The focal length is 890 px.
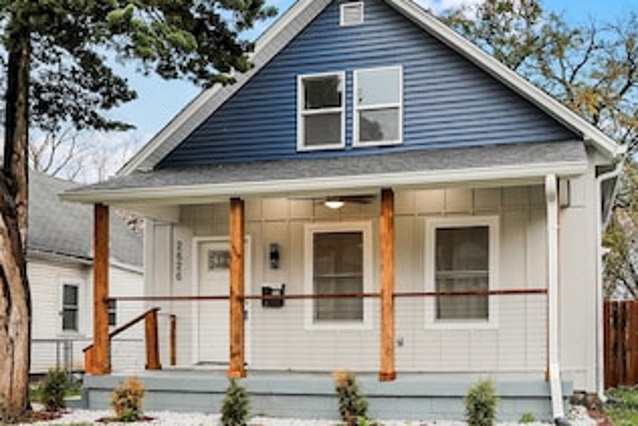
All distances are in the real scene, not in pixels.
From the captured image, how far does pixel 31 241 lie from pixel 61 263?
113 centimetres

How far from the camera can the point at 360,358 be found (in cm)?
1260

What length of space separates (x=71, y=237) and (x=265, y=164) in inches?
433

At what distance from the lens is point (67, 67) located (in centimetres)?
1340

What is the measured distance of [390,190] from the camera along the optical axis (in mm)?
10831

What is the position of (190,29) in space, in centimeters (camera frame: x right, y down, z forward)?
(-162, -233, 1130)

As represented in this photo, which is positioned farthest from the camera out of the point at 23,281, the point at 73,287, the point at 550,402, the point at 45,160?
the point at 45,160

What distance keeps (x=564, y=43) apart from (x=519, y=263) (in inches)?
571

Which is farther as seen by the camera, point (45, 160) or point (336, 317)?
point (45, 160)

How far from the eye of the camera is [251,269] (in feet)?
43.8

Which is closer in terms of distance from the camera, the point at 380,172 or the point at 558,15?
the point at 380,172

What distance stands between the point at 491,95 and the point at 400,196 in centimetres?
191

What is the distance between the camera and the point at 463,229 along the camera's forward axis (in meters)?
12.2

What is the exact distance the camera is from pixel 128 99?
1352cm

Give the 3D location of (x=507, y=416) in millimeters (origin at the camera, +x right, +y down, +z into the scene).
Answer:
(2150, 2302, 10170)

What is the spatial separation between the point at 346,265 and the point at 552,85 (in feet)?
47.3

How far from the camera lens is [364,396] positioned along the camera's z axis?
10.7 m

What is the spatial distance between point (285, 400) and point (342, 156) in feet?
11.7

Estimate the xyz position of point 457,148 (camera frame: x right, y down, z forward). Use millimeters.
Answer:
(1922, -895, 12194)

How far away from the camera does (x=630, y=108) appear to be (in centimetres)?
2466

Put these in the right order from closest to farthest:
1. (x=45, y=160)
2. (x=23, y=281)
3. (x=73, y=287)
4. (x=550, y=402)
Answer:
1. (x=550, y=402)
2. (x=23, y=281)
3. (x=73, y=287)
4. (x=45, y=160)

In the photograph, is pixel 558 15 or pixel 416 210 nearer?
pixel 416 210

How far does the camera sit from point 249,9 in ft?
38.2
